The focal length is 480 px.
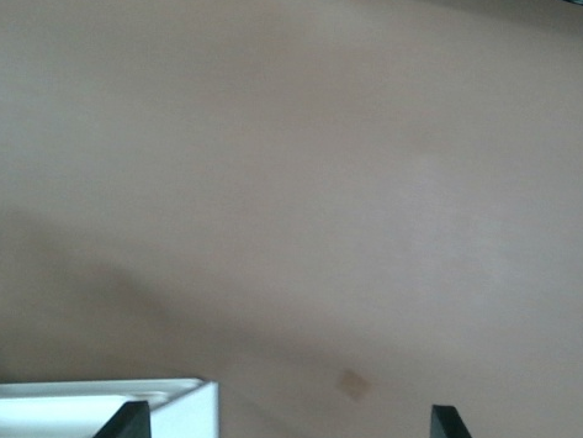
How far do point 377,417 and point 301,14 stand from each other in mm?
449

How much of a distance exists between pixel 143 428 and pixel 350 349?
0.370 metres

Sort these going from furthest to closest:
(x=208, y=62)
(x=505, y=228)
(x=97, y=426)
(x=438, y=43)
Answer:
(x=208, y=62) → (x=438, y=43) → (x=505, y=228) → (x=97, y=426)

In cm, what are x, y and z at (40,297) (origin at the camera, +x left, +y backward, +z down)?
(29.3, -57.2, 9.3)

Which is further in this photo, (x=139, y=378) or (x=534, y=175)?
(x=139, y=378)

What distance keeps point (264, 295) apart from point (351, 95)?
238 millimetres

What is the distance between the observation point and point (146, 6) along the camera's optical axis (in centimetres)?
59.0

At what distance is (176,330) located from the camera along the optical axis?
0.534 meters

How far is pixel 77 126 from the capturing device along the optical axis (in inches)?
23.20

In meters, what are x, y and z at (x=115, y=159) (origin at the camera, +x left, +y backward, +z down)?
(0.204, -0.574, -0.068)

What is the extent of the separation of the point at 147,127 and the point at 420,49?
0.322 metres

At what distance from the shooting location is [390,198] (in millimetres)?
504

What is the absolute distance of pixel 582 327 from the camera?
449mm

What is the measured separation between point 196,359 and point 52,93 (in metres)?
0.365

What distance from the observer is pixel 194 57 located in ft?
1.867

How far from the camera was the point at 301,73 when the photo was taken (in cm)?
54.1

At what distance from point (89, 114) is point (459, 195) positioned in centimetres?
43.7

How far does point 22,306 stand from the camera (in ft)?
1.886

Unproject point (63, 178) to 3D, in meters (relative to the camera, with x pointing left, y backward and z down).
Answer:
(0.268, -0.584, -0.048)

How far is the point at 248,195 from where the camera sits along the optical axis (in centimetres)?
53.6

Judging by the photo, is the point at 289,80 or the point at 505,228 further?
the point at 289,80

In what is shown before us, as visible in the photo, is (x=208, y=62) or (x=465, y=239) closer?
(x=465, y=239)

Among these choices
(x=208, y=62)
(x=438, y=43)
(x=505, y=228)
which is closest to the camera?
(x=505, y=228)
